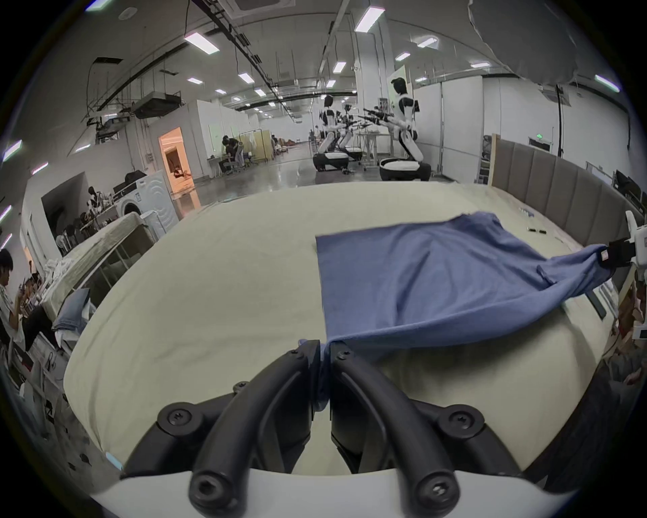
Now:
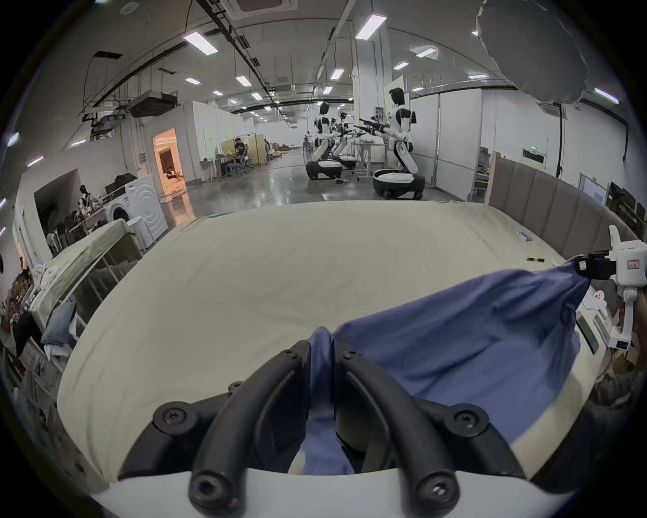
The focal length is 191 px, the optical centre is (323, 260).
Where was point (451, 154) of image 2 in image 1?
[456, 142]
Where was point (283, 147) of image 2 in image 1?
[289, 142]
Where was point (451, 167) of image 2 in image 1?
[456, 154]
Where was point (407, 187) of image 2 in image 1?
[414, 174]
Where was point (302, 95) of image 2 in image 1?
[306, 90]
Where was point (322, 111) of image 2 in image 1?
[327, 104]
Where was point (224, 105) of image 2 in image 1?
[228, 103]
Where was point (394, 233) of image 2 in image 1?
[397, 207]
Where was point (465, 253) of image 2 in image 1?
hidden
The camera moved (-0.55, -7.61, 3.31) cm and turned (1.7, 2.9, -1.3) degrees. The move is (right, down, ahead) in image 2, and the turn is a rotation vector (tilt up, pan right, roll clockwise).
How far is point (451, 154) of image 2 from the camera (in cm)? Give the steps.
In image 1: (456, 142)
Lens distortion: too large to triangulate
Depth ≈ 233.0 cm
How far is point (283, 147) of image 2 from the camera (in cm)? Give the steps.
In image 1: (289, 142)
Lens distortion: too large to triangulate
Depth ≈ 657.1 cm
